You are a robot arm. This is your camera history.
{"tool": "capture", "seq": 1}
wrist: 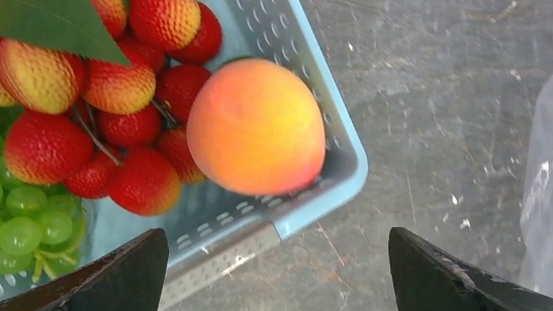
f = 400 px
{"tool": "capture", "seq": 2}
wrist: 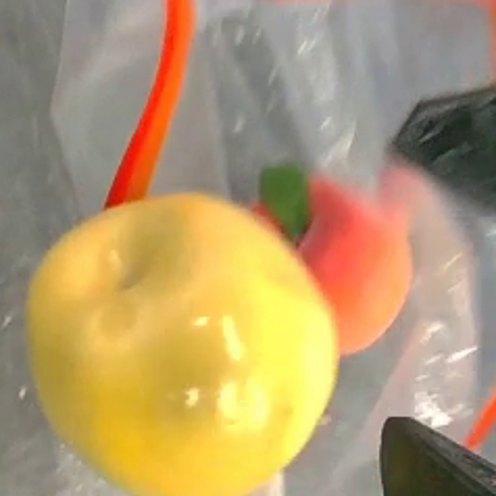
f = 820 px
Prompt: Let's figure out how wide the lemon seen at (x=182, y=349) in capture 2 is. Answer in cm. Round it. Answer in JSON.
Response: {"answer_cm": 7}

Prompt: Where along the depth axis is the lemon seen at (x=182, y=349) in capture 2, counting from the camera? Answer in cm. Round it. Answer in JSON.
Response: {"answer_cm": 17}

